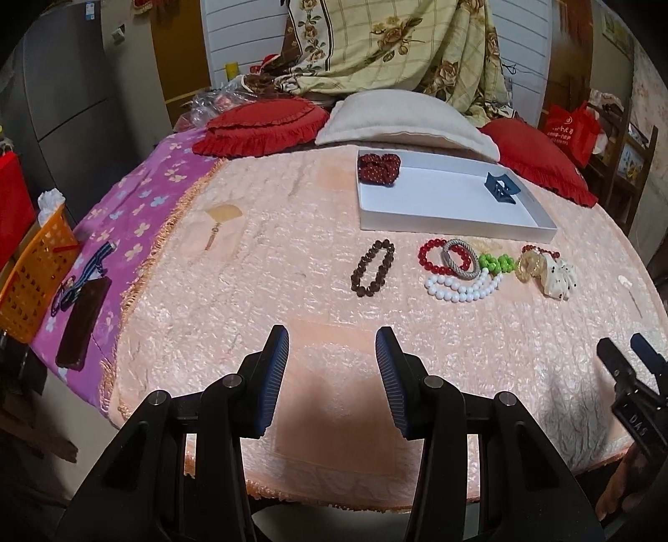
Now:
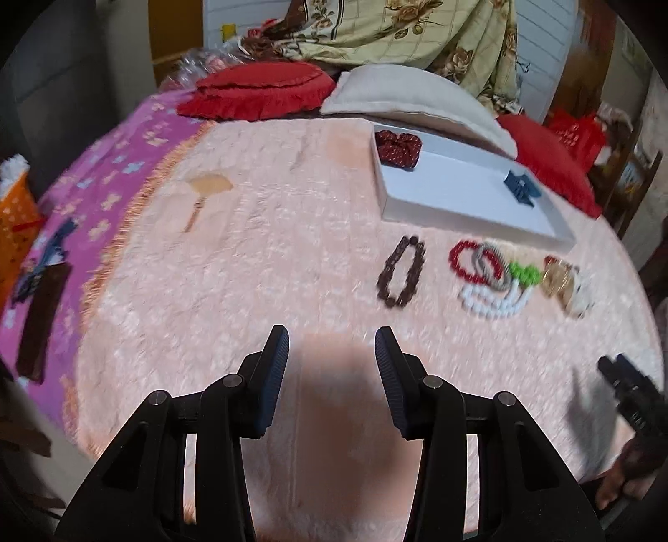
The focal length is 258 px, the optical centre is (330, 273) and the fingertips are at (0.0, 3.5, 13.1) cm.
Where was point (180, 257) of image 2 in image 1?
[201, 268]
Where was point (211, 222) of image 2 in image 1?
[224, 242]
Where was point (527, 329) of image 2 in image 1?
[498, 310]
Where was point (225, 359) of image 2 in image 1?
[232, 336]
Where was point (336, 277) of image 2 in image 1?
[319, 276]
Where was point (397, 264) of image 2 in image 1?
[370, 263]
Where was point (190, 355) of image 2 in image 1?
[206, 335]
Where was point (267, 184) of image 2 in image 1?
[269, 209]
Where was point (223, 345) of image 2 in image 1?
[231, 325]
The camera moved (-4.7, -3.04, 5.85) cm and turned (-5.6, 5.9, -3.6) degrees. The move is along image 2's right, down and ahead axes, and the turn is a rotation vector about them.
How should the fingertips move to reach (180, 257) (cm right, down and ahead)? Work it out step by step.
Same point in image 1: (201, 268)
Lens distortion: large, but it has little effect on this depth
Without the rotation = (201, 268) rotated by (5.6, -5.9, 3.6) degrees = (166, 232)
Shift in y = 232 - 257 = -25 px
Pixels from centre = 232 - 273 = -41 px
Depth = (focal length × move down - pixels from centre × move ahead) / shift = (258 × (-3.04) - (-41) × 5.85) / (-25) = (-784.32 - (-239.85)) / (-25) = -544.47 / (-25) = 21.8 cm
Right of the camera ≈ -14.5 cm
Down from the camera ≈ -1.6 cm
From the fingertips = (right, down, depth) - fingertips = (-14.5, -1.6, 21.8) - (0.0, 3.5, 13.1) = (-14.5, -5.1, 8.7) cm
If I closed now, would that point be between the fingertips? no
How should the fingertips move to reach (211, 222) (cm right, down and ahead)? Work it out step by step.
Same point in image 1: (224, 242)
Lens distortion: too large to triangulate
Depth ≈ 25.1 cm
Right of the camera ≈ -12.8 cm
Down from the camera ≈ -5.4 cm
From the fingertips = (right, down, depth) - fingertips = (-12.8, -5.4, 25.1) - (0.0, 3.5, 13.1) = (-12.8, -8.9, 12.0) cm
If I closed now, would that point be between the fingertips? no
